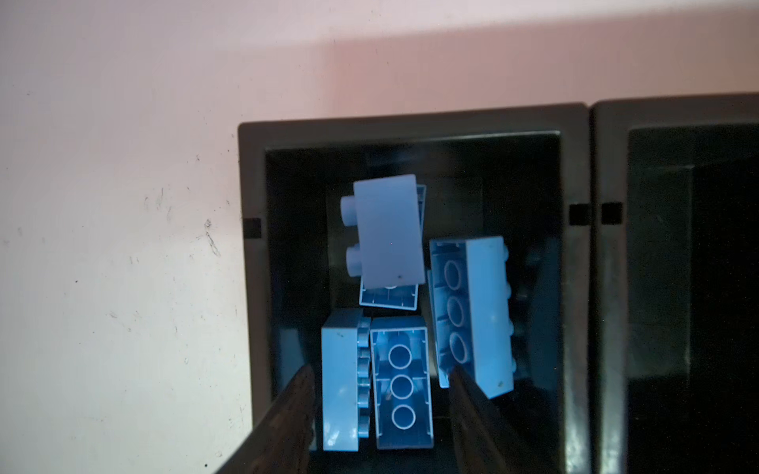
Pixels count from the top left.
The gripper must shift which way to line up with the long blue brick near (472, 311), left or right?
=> right
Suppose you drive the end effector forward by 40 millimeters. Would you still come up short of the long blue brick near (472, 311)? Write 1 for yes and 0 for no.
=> 0
